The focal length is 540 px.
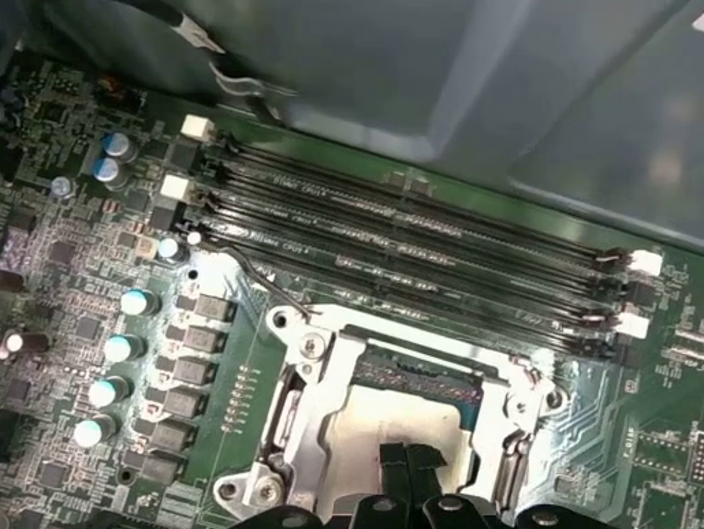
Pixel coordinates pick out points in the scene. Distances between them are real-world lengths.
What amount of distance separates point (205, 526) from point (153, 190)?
109 mm

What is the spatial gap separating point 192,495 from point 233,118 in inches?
4.86

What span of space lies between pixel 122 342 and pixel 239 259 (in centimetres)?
4.4

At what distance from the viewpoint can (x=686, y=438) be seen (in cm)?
17.8

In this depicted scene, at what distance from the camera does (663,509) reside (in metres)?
0.175

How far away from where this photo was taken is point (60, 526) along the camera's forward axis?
0.154 m

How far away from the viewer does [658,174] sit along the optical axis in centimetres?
14.2

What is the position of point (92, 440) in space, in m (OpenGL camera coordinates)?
(-0.078, -0.053, -0.166)

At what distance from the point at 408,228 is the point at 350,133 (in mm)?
38

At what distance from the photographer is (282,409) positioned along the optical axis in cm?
16.9

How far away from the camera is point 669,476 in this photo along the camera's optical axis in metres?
0.177

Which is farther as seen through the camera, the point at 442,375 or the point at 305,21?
the point at 442,375

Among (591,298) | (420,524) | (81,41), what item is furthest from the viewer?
(591,298)

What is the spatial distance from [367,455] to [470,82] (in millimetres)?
112

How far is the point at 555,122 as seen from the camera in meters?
0.130

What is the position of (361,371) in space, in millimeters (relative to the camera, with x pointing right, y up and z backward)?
(3, -34, -172)

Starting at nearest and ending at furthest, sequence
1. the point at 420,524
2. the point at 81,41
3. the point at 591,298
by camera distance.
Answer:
the point at 420,524 → the point at 81,41 → the point at 591,298

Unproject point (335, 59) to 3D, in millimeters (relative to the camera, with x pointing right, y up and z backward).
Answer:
(-4, 54, -141)

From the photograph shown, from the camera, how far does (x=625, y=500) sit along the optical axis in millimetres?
175

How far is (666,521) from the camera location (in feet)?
0.574

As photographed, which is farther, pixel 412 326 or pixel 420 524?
pixel 412 326

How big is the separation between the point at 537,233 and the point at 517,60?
3.31 inches
